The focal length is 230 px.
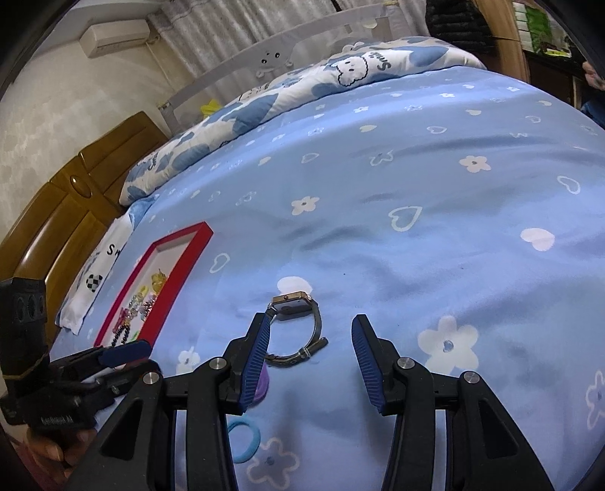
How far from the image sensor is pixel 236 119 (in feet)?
2.78

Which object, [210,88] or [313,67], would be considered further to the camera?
[210,88]

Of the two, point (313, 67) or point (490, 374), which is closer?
point (490, 374)

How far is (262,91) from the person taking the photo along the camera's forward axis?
977 mm

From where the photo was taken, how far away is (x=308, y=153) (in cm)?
43.1

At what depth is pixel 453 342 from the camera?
0.395 feet

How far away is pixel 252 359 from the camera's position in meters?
0.09

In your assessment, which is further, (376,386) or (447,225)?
(447,225)

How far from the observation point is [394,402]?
62 millimetres

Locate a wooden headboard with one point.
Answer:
(68, 211)

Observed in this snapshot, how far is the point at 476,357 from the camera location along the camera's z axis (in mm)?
107

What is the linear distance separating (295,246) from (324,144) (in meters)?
0.28

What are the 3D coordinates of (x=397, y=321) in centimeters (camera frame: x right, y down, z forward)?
(6.5, 4.5, 15.3)

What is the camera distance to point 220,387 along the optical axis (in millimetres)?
68

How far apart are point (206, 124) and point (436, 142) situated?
3.478 feet

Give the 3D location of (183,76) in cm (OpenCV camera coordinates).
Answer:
(-123.0, -182.7, 154.0)

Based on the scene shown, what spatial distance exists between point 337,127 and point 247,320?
461mm

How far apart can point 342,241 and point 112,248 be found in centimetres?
89.3
